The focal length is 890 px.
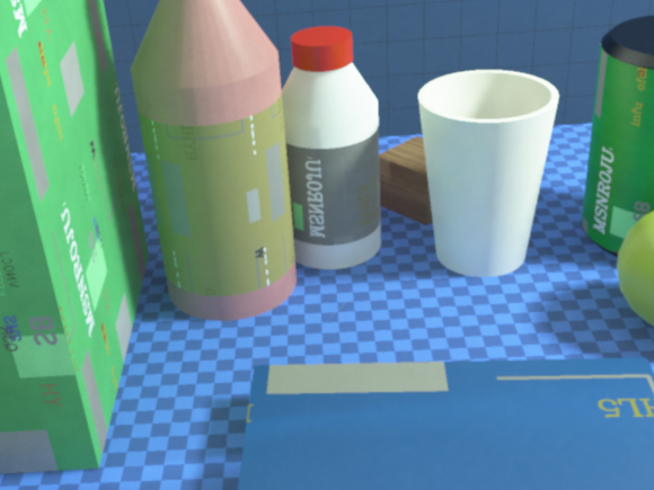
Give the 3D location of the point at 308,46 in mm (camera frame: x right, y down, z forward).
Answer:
(-9, -95, 425)

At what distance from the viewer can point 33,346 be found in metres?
0.323

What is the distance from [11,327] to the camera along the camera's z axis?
318 mm

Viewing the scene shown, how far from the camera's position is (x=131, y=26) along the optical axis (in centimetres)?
80.7

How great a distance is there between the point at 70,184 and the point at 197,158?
69mm

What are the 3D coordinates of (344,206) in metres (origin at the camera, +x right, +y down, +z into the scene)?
(0.009, -0.020, 0.457)

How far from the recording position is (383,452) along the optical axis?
33.6cm

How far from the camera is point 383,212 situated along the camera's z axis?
1.724ft

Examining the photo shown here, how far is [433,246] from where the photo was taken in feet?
1.610

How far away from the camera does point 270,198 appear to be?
1.372 ft

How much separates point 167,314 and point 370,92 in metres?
0.152

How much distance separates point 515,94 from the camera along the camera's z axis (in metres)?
0.459

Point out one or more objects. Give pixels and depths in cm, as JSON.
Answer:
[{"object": "bottle", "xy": [330, 152], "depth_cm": 44.0}, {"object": "cup", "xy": [485, 165], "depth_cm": 42.1}]
